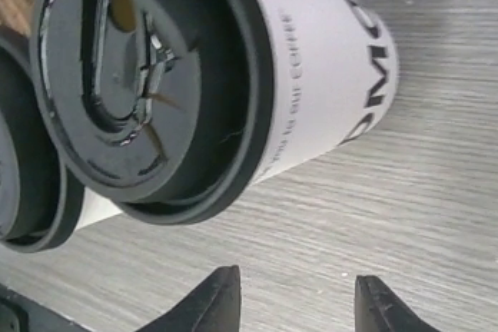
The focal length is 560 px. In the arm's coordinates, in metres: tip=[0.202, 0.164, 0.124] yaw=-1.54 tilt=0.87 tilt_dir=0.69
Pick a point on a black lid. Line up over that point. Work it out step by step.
Black lid: pixel (3, 176)
Going straight down, the gripper lands at: (452, 215)
Error right in the image ≈ -0.121 m
Error up in the image ≈ 0.020 m
Image right, in the arm's axes = (cos(yaw), sin(yaw)) = (cos(-1.54), sin(-1.54)) = (0.031, -1.000)
Image up, in the arm's axes = (-sin(yaw), cos(yaw)) = (1.000, 0.031)
Move = error right × image right + error up × image up = -0.121 × (0.031, -1.000) + 0.020 × (1.000, 0.031) = (0.016, 0.122) m
New position = tip + move = (0.202, 0.164) + (0.016, 0.122) = (0.218, 0.286) m
Length of the move = √(0.016² + 0.122²) = 0.123 m
Already lined up (within 0.02 m)? 0.123 ≥ 0.02, so no
